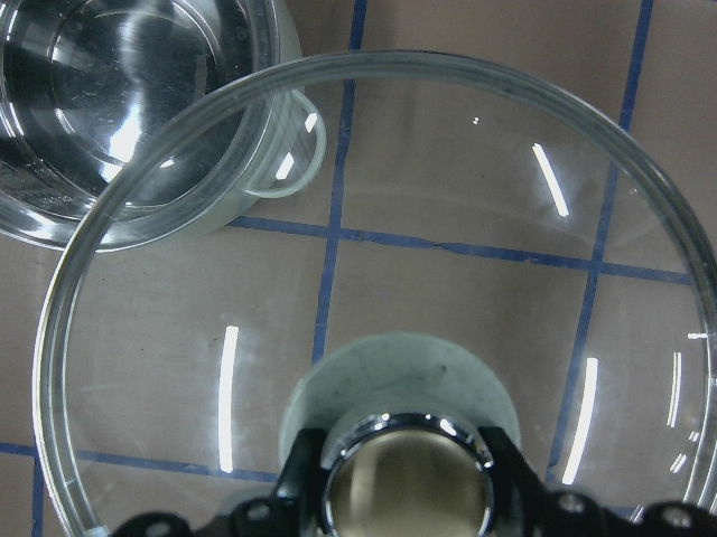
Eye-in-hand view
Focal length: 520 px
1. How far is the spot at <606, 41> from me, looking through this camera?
17.1 inches
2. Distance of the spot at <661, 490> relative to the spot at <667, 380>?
4.5 inches
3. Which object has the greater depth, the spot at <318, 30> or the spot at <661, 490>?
the spot at <661, 490>
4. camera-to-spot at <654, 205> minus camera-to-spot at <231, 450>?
-11.6 inches
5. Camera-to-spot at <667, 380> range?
19.1 inches
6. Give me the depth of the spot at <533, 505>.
4.5 inches
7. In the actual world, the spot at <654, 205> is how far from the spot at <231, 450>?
16.7 inches
